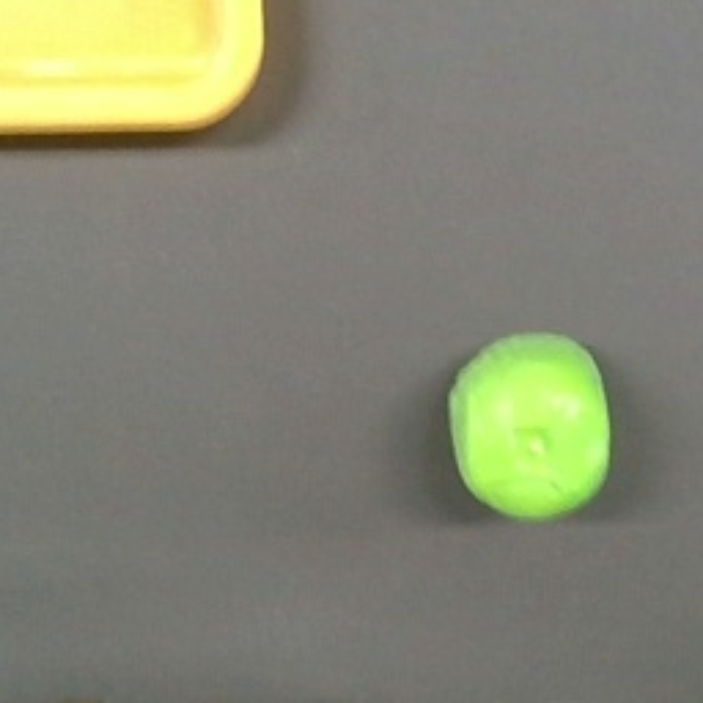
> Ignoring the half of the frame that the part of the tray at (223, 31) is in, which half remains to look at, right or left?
right
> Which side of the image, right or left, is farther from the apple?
left
